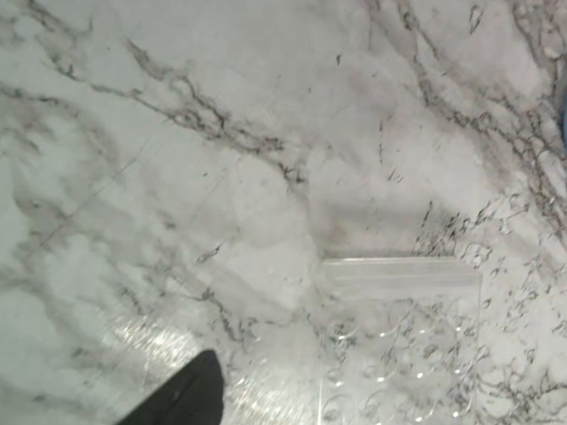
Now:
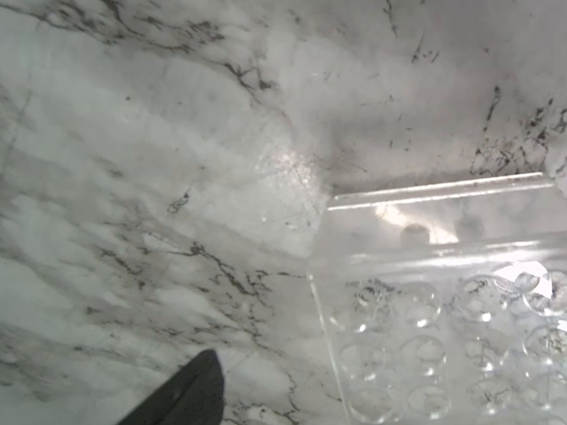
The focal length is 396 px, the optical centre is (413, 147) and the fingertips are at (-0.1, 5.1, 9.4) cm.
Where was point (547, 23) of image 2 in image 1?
[457, 172]
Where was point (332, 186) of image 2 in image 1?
[324, 253]
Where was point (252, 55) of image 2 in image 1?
[297, 161]
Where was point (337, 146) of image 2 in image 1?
[333, 225]
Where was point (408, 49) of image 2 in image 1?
[386, 173]
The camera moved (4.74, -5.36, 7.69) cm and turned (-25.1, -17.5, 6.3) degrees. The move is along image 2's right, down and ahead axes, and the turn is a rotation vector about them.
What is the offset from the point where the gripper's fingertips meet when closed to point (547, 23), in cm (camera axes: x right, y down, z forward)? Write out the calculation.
Same point in image 1: (457, 172)
Lens distortion: small, but non-square pixels can throw off triangulation
Estimated depth ≈ 11.7 cm
Right of the camera ≈ 3.9 cm
Down from the camera ≈ -3.5 cm
From the fingertips = (right, down, depth) − fingertips = (3.9, -3.5, 11.7) − (-0.1, 5.1, 9.4) = (4.0, -8.6, 2.3) cm
If I closed now, would that point be between the fingertips? no
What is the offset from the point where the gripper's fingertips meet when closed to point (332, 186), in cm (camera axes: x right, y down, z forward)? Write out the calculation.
Same point in image 1: (324, 253)
Lens distortion: small
Corrected for the turn = (324, 253) rotated by (25.1, 17.5, -6.3) degrees = (451, 77)
Shift in x = 451 − 332 = 119 px
Pixels from centre = 451 − 413 = 38 px
Depth = (focal length × move right − pixels from centre × move ahead) / shift = (396 × 4.74 − 38 × 7.69) / 119 = (1877.04 − 292.22) / 119 = 1584.82 / 119 = 13.3 cm
Right of the camera = (x − centre x) × depth / focal length = (332 − 413) × 13.3 / 396 = -2.7 cm
Down from the camera = (y − centre y) × depth / focal length = (186 − 147) × 13.3 / 396 = 1.3 cm
From the fingertips = (right, down, depth) − fingertips = (-2.7, 1.3, 13.3) − (-0.1, 5.1, 9.4) = (-2.6, -3.8, 3.9) cm
If I closed now, would that point be between the fingertips? no
